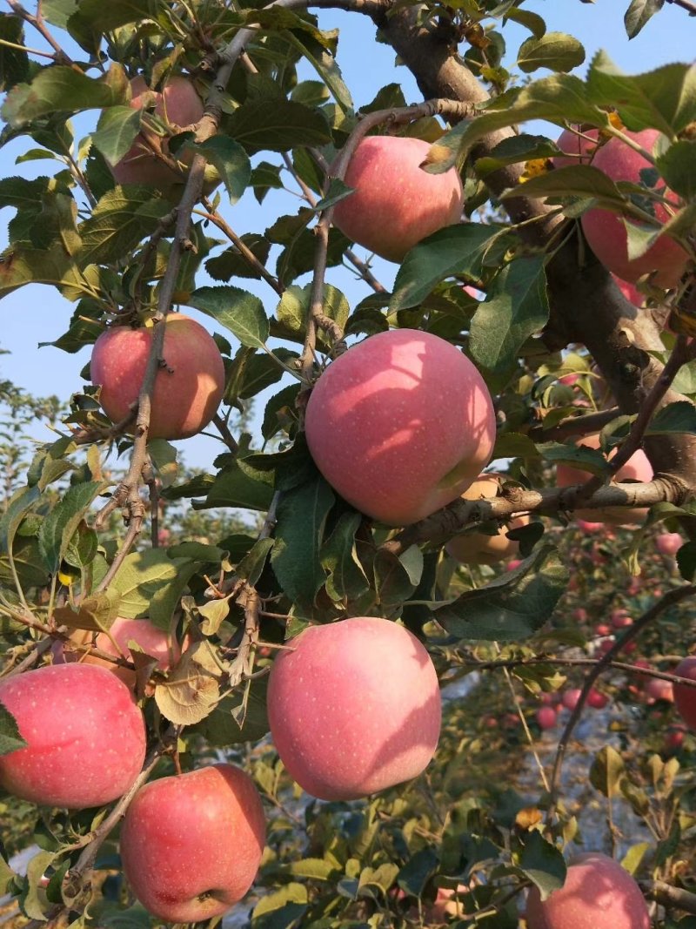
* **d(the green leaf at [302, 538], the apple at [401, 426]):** 66 millimeters
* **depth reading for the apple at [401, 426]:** 511 millimeters
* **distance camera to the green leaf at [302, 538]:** 508 millimeters
